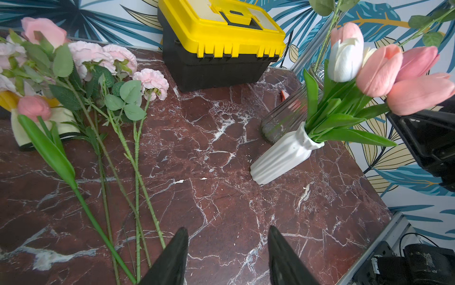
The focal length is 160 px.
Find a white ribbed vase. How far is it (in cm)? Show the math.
Pixel: (283, 158)
Endpoints: (275, 143), (293, 167)
Size in pixels = √((293 - 275)² + (167 - 143)²) = 30 px
Actual size ≈ 5.8 cm
Distance from the camera = focal length × actual size / size in pixels = 160 × 5.8 / 30 = 30.9 cm
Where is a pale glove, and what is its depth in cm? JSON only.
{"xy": [61, 121], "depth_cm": 28.2}
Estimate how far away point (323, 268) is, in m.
0.368
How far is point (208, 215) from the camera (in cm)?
32.5
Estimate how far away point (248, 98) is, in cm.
57.1
